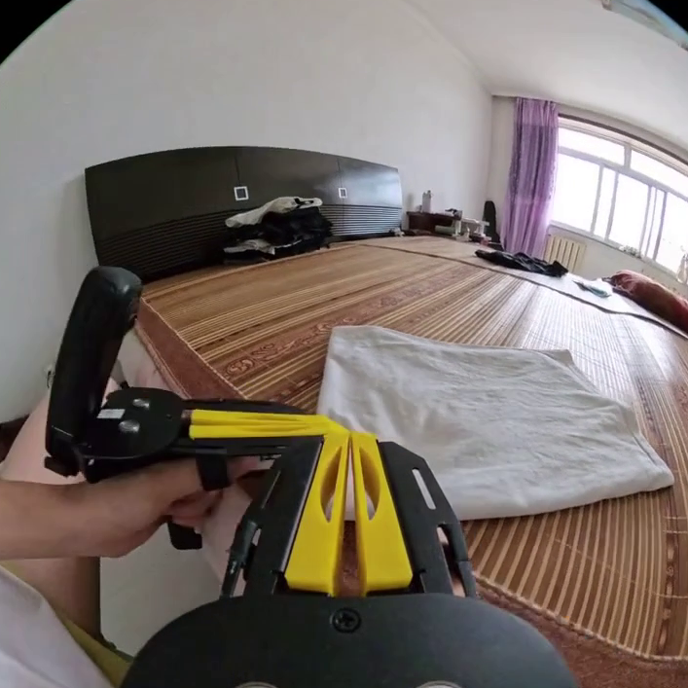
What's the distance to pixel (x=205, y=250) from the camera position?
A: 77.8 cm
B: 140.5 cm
B
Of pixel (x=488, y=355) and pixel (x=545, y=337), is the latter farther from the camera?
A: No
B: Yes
B
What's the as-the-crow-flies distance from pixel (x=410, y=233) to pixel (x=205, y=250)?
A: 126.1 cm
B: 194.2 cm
B
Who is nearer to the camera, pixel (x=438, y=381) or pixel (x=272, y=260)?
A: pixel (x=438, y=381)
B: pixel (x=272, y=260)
A
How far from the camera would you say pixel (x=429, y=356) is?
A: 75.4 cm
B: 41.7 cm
B
